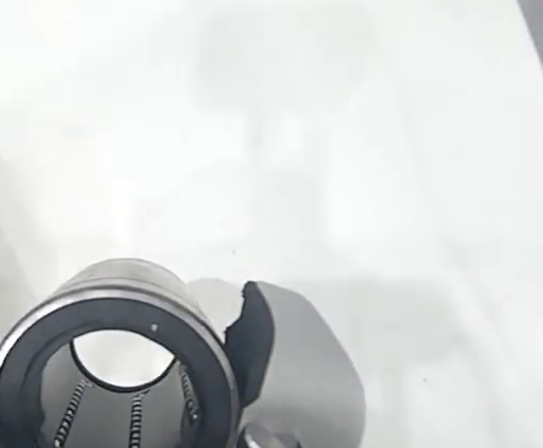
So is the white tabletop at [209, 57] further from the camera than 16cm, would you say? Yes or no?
yes
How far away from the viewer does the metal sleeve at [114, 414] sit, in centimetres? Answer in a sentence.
The range from the camera to the metal sleeve at [114, 414] is 11.5cm.
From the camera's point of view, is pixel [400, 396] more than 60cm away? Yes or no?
no
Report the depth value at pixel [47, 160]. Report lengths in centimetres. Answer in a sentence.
Measured from the camera, pixel [47, 160] is 24.9cm away.
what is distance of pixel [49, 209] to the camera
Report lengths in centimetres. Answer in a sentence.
The camera is separated from pixel [49, 209] by 24.7cm.
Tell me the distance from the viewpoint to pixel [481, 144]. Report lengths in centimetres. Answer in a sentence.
The estimated depth of pixel [481, 144] from the camera is 24.1cm.
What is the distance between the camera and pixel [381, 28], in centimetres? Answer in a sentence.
Pixel [381, 28] sits 24.7cm from the camera.
